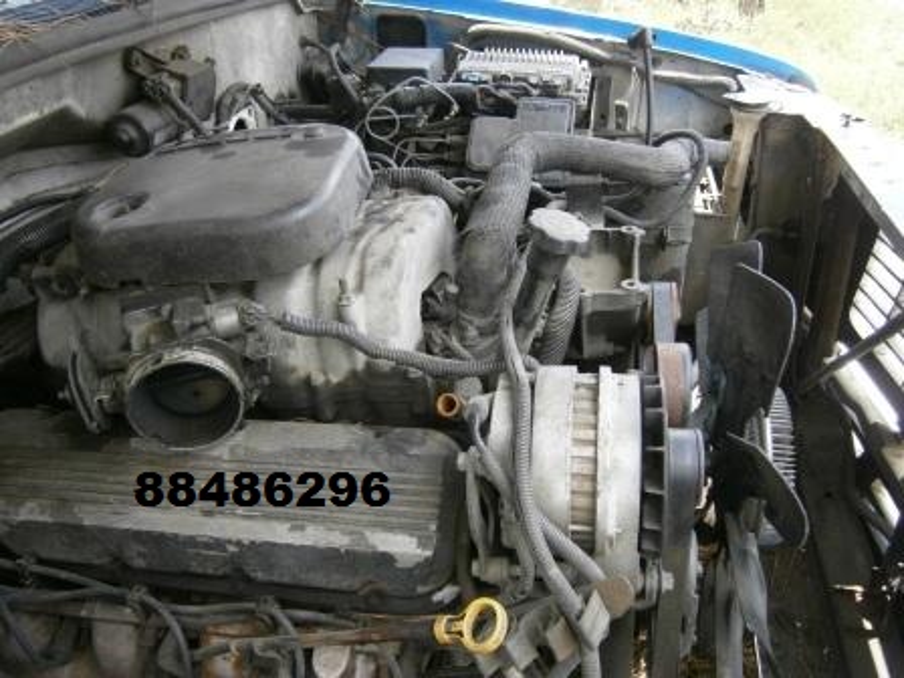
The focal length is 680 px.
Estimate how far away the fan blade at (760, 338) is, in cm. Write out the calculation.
Endpoints: (769, 277), (735, 433)
Physical size ≈ 16.2 cm
Apparent size = √((769 − 735)² + (433 − 277)²) = 160 px
Distance = focal length × physical size ÷ apparent size = 680 × 16.2 ÷ 160 = 68.8 cm
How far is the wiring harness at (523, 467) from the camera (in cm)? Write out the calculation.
Endpoints: (518, 259), (578, 635)
Physical size ≈ 31.0 cm
Apparent size = √((578 − 518)² + (635 − 259)²) = 381 px
Distance = focal length × physical size ÷ apparent size = 680 × 31.0 ÷ 381 = 55.3 cm
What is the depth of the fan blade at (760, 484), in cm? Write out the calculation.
Endpoints: (722, 443), (809, 533)
Physical size ≈ 11.7 cm
Apparent size = √((809 − 722)² + (533 − 443)²) = 125 px
Distance = focal length × physical size ÷ apparent size = 680 × 11.7 ÷ 125 = 63.6 cm
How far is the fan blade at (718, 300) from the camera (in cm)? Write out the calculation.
Endpoints: (762, 246), (707, 342)
Physical size ≈ 13.3 cm
Apparent size = √((762 − 707)² + (342 − 246)²) = 111 px
Distance = focal length × physical size ÷ apparent size = 680 × 13.3 ÷ 111 = 81.5 cm
